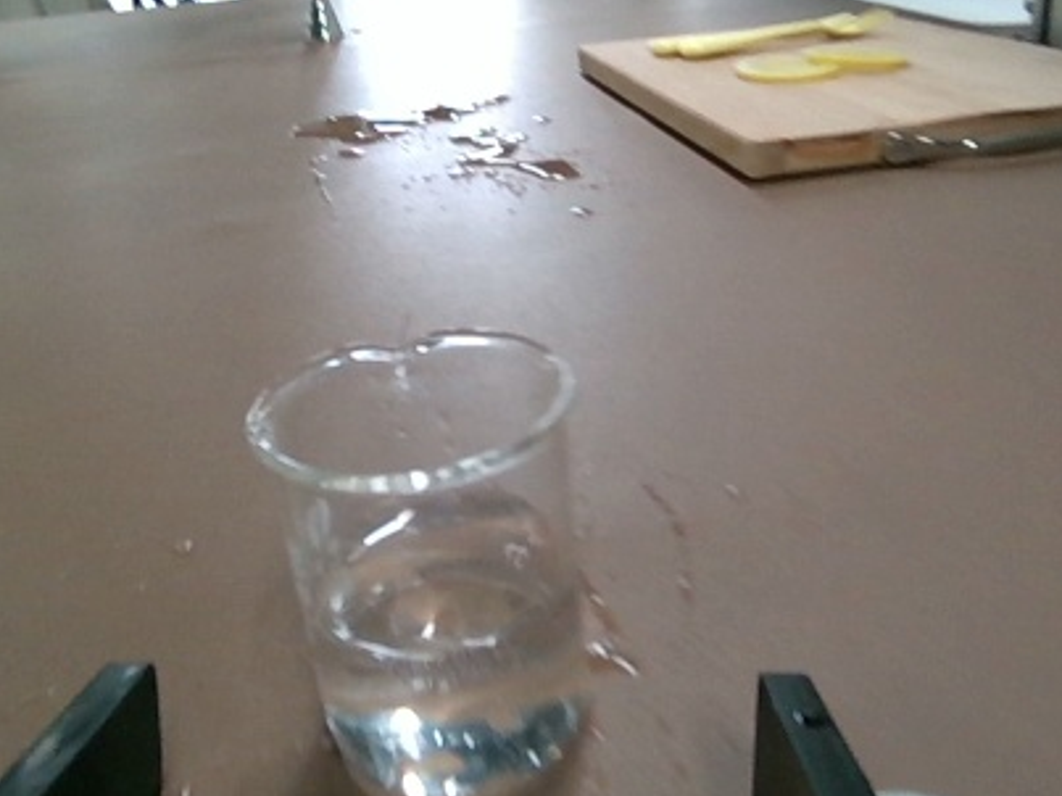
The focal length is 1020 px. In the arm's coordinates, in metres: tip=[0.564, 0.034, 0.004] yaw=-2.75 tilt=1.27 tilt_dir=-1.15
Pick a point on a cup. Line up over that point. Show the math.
Cup: pixel (478, 591)
Spot straight below the gripper: (471, 720)
Gap right in the image ≈ 0.001 m
Gap up in the image ≈ 0.033 m
Image right, in the arm's axes = (cos(yaw), sin(yaw)) = (cos(-2.75), sin(-2.75)) = (-0.924, -0.382)
Image up, in the arm's axes = (-sin(yaw), cos(yaw)) = (0.382, -0.924)
Move = gap right × image right + gap up × image up = 0.001 × (-0.924, -0.382) + 0.033 × (0.382, -0.924) = (0.012, -0.031) m
Target = tip + move = (0.564, 0.034) + (0.012, -0.031) = (0.576, 0.003) m
Distance to move = √(0.012² + (-0.031)²) = 0.033 m
Lined up before moving (within 0.02 m)? 0.033 ≥ 0.02, so no
